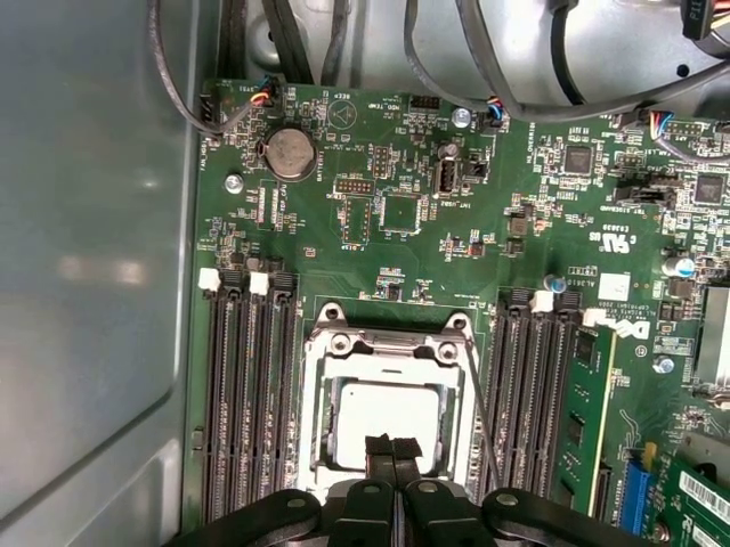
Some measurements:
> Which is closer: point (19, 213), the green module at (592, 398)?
Point (19, 213) sits closer.
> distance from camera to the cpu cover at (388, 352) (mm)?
It's 194mm away.
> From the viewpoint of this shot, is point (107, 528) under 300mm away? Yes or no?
Yes.
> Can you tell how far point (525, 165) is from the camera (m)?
Estimated at 0.193m.
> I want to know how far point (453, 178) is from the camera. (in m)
0.180m, roughly.
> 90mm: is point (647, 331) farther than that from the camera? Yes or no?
Yes.
